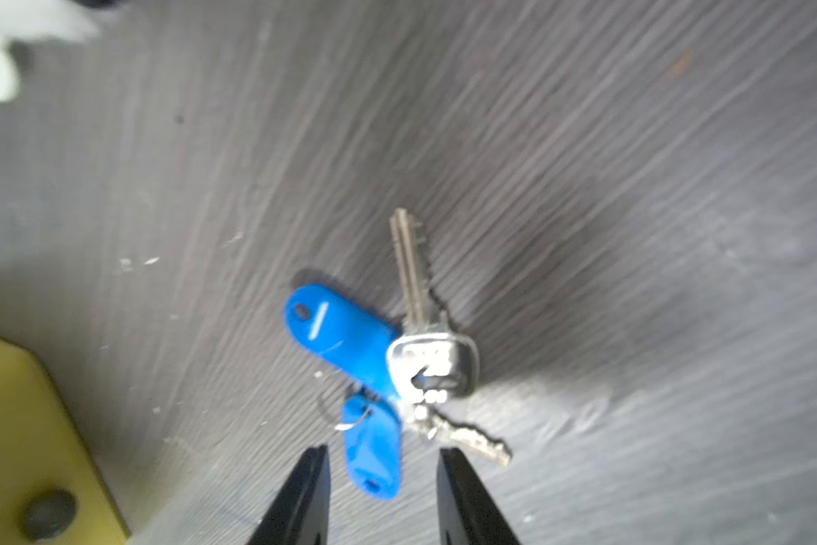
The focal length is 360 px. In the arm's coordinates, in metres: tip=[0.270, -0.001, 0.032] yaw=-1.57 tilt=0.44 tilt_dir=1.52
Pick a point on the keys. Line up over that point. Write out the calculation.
Keys: at (395, 370)
Spot straight below the gripper: (420, 406)
Gap right in the image ≈ -0.007 m
Gap up in the image ≈ 0.012 m
Image right, in the arm's axes = (cos(yaw), sin(yaw)) = (cos(-1.57), sin(-1.57)) = (0.001, -1.000)
Image up, in the arm's axes = (-sin(yaw), cos(yaw)) = (1.000, 0.001)
Move = gap right * image right + gap up * image up = -0.007 * (0.001, -1.000) + 0.012 * (1.000, 0.001) = (0.012, 0.007) m
New position = tip + move = (0.270, -0.001) + (0.012, 0.007) = (0.282, 0.006) m
Length of the move = sqrt(0.012^2 + 0.007^2) = 0.014 m
Lined up before moving (within 0.02 m)? 0.014 < 0.02, so yes
